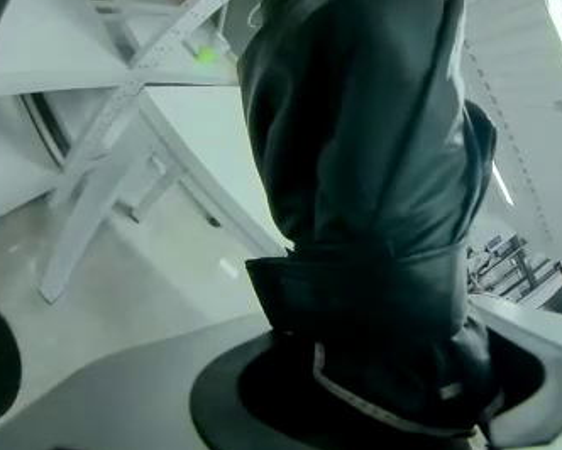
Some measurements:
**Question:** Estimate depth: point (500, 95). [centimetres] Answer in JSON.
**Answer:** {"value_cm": 234.2}

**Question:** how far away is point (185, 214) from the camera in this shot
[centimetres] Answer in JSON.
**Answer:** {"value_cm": 141.3}

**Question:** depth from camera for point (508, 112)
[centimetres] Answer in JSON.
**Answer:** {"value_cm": 240.8}

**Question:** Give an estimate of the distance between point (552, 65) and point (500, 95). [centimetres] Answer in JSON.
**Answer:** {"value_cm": 134.1}

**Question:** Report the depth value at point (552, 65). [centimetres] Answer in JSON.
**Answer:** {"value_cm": 115.0}

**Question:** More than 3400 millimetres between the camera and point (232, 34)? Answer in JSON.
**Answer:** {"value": false}

